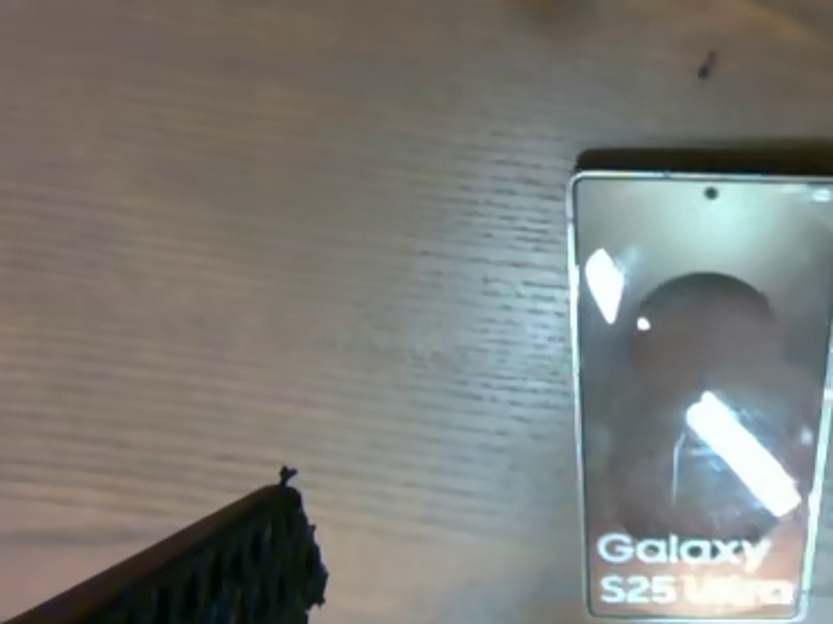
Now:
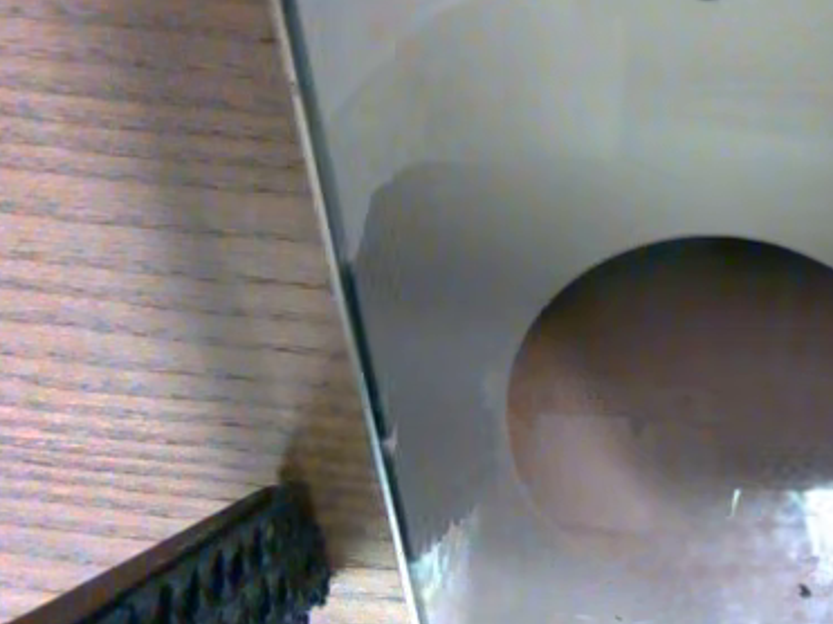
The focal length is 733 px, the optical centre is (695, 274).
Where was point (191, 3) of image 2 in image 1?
[517, 186]
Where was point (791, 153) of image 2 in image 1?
[730, 245]
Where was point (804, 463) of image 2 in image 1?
[734, 355]
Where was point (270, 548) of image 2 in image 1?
on the gripper
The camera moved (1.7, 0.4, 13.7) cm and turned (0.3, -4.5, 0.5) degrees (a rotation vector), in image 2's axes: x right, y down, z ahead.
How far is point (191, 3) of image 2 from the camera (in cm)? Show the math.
In image 1: (517, 186)
Lens distortion: small
Corrected for the turn = (517, 186) rotated by (-0.3, 4.5, -0.5) degrees = (576, 193)
Disparity in x = 576 - 191 = 385 px
Pixels from centre = 576 - 695 = -119 px
Depth = (focal length * move right - pixels from centre * move ahead) / disparity = (733 * 1.7 - (-119) * 13.7) / 385 = (1246.1 - (-1630.3)) / 385 = 2876.4 / 385 = 7.5 cm
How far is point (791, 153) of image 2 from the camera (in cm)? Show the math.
In image 1: (730, 245)
Lens distortion: small
Corrected for the turn = (730, 245) rotated by (-0.3, 4.5, -0.5) degrees = (788, 248)
Disparity in y = 248 - 153 = 95 px
Pixels from centre = 248 - 274 = -26 px
Depth = (focal length * move down - pixels from centre * move ahead) / disparity = (733 * 0.4 - (-26) * 13.7) / 95 = (293.2 - (-356.2)) / 95 = 649.4 / 95 = 6.8 cm
